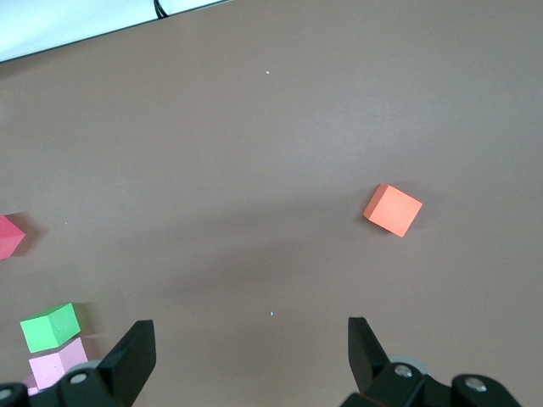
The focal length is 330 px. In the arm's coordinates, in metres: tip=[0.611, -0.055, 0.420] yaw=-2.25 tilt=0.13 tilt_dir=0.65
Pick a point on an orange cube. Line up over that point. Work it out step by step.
Orange cube: pixel (391, 209)
Going straight down, the gripper lands at: (296, 218)
Gap right in the image ≈ 0.151 m
Gap up in the image ≈ 0.019 m
Image right, in the arm's axes = (cos(yaw), sin(yaw)) = (cos(-2.25), sin(-2.25)) = (-0.628, -0.778)
Image up, in the arm's axes = (-sin(yaw), cos(yaw)) = (0.778, -0.628)
Move = gap right * image right + gap up * image up = 0.151 * (-0.628, -0.778) + 0.019 * (0.778, -0.628) = (-0.080, -0.129) m
Target = tip + move = (0.611, -0.055) + (-0.080, -0.129) = (0.531, -0.184) m
Distance to move = sqrt((-0.080)^2 + (-0.129)^2) = 0.152 m
Already lined up (within 0.02 m)? 0.152 >= 0.02, so no
